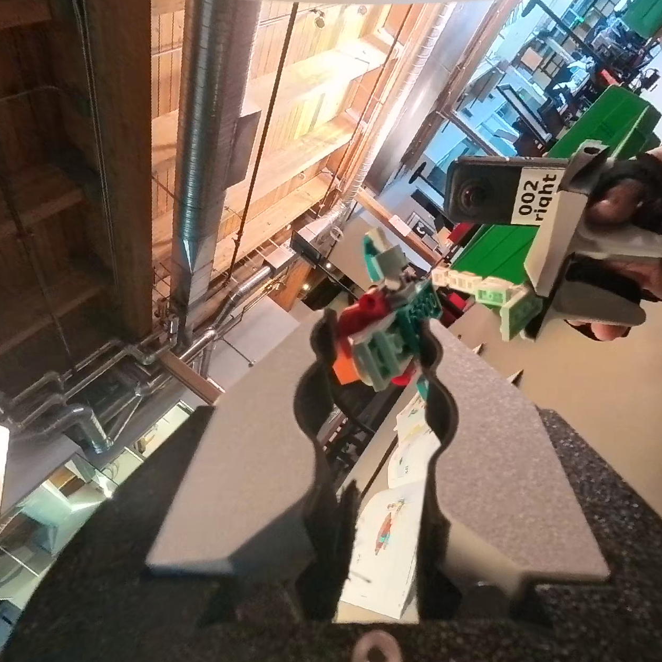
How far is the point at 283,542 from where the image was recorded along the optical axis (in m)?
0.067

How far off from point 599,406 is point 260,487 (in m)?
0.254

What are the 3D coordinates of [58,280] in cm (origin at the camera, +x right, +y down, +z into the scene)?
(-248.6, -44.1, 431.9)

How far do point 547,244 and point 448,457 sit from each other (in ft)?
0.456

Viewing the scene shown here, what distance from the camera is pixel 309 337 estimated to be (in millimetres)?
120

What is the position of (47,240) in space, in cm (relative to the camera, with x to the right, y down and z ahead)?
(-235.2, -74.0, 396.6)

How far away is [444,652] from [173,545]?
43 mm

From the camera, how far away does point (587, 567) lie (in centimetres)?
5.7

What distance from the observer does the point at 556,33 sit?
4873mm

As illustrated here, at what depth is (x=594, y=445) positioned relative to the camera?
22.6 centimetres

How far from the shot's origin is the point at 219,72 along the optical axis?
9.374 ft

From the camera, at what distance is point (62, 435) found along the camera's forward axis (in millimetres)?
4764

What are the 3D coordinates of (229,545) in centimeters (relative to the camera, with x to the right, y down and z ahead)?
(-1.5, 3.4, 6.5)

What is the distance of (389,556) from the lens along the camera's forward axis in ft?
1.084

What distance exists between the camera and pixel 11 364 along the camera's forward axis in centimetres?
436.1

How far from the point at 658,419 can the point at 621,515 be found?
0.179m
